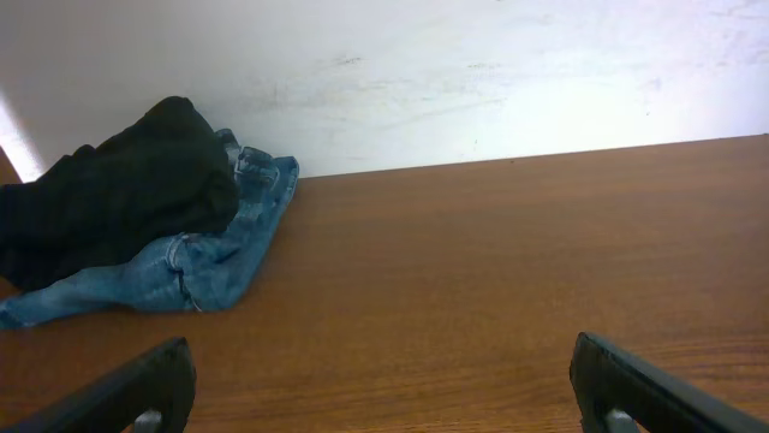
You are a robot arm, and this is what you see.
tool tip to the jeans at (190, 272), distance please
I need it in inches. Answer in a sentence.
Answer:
The gap between the jaw tips and the jeans at (190, 272) is about 11.7 in.
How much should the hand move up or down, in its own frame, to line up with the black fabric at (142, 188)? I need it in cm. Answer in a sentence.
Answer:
The TCP, moving up or down in the gripper's own frame to center on the black fabric at (142, 188), needs to go 6.1 cm down.
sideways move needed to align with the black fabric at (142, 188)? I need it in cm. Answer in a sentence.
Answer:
To be in line with the black fabric at (142, 188), the fingertips should slide 22.5 cm to the left.
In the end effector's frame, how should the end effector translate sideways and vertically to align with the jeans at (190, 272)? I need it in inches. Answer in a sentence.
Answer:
Aligning the claw with the jeans at (190, 272) in gripper coordinates takes 6.7 in to the left and 4.7 in down.
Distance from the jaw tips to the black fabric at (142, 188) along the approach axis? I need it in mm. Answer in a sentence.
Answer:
The axial distance from the jaws to the black fabric at (142, 188) is 262 mm.
